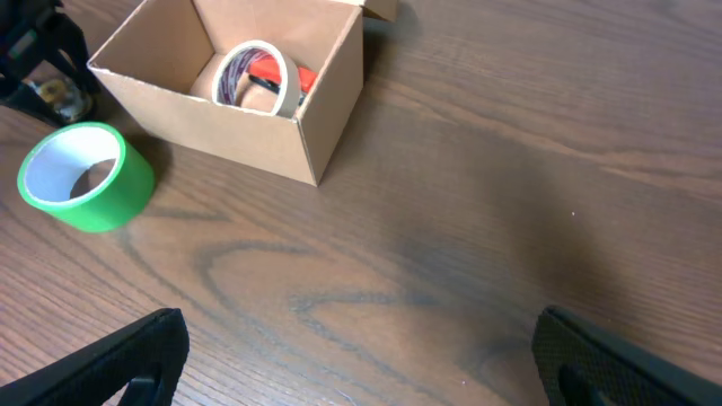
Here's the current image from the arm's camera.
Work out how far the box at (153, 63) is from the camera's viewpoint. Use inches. Roughly 13.9 in.
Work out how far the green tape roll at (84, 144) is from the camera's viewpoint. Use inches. Roughly 13.6 in.
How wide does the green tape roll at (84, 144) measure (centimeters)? My estimate is 10.1 cm.
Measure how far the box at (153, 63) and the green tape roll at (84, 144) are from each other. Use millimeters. roughly 102 mm
